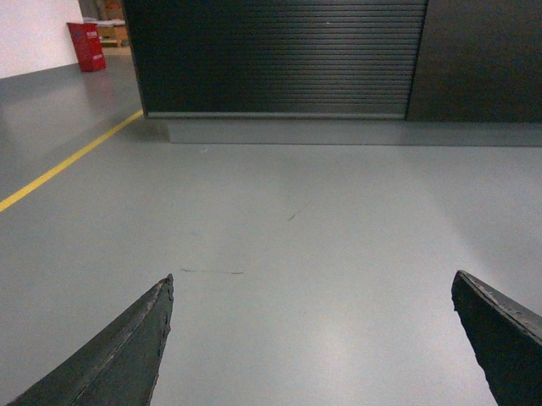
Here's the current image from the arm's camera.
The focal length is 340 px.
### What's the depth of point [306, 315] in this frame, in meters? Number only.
0.84

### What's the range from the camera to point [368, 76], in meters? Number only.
1.62

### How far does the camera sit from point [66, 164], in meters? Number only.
1.69

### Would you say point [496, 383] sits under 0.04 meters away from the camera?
no

